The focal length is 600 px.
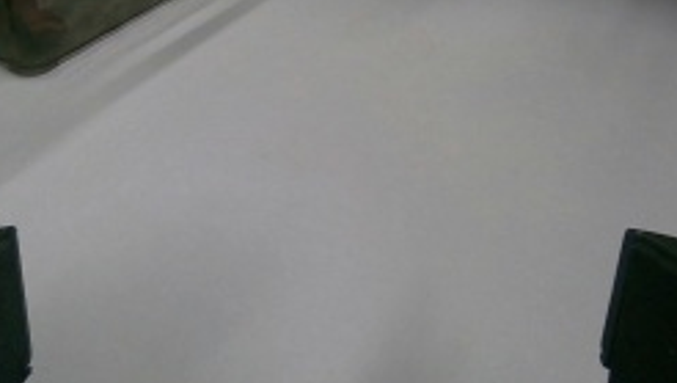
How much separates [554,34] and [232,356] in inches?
9.84

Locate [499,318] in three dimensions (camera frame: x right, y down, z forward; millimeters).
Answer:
(47, 38, 184)

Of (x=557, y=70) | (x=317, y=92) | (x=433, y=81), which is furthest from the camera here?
(x=557, y=70)

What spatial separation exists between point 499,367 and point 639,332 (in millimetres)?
93

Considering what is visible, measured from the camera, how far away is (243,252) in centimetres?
18.0

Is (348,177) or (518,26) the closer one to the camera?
(348,177)

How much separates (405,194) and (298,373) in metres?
0.082

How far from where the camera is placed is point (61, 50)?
0.721 ft

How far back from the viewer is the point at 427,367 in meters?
0.166

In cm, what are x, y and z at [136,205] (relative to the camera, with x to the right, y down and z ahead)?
(-6.4, 0.4, 18.3)

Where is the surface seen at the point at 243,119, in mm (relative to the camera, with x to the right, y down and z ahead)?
(-36, -27, 223)

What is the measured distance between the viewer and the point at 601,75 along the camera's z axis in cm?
30.2

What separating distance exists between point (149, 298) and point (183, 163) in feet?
0.182

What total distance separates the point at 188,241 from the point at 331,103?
0.092 m

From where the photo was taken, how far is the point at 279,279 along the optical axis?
175 mm

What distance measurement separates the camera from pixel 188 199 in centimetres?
18.9

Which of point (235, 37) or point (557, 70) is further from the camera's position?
point (557, 70)

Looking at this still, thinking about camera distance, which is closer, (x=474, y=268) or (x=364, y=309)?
(x=364, y=309)

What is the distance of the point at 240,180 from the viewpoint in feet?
0.659

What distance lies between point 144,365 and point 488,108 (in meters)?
0.179

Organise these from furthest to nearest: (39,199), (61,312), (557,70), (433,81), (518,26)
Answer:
(518,26) > (557,70) > (433,81) > (39,199) > (61,312)

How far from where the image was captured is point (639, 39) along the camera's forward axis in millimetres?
336

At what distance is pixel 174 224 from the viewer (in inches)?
7.12
